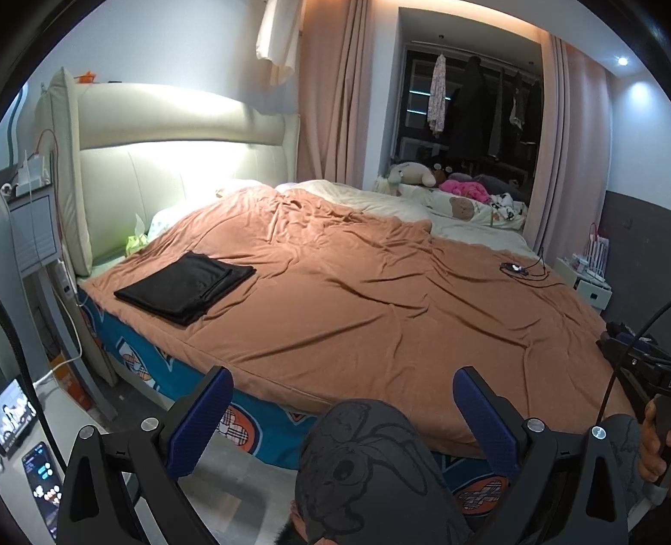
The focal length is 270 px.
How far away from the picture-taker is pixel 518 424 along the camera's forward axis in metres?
0.06

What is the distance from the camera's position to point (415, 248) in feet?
3.16

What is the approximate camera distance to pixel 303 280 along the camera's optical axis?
0.66 m

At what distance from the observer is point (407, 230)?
1086 mm

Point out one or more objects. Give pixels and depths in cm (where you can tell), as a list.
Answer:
- black garment (186, 289): 53.5 cm
- brown blanket (382, 310): 56.2 cm
- nightstand (34, 233)
- small screen (14, 415)

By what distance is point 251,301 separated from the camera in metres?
0.54

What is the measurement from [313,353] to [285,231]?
65.5 centimetres

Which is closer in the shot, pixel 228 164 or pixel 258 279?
pixel 258 279

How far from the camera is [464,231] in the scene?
139.7 centimetres

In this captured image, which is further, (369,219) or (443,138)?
(443,138)

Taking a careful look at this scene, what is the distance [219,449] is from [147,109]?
46.84 inches

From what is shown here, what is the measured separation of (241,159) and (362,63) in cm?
113.2

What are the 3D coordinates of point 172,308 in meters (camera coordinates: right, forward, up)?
(-0.313, 0.434, -0.064)

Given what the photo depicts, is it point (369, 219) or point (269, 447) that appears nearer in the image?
point (269, 447)

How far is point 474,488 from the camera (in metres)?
0.29

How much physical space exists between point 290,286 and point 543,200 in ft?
5.85

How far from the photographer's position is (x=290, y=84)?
1.70 metres

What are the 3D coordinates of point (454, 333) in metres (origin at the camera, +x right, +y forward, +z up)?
(0.252, 0.508, -0.126)
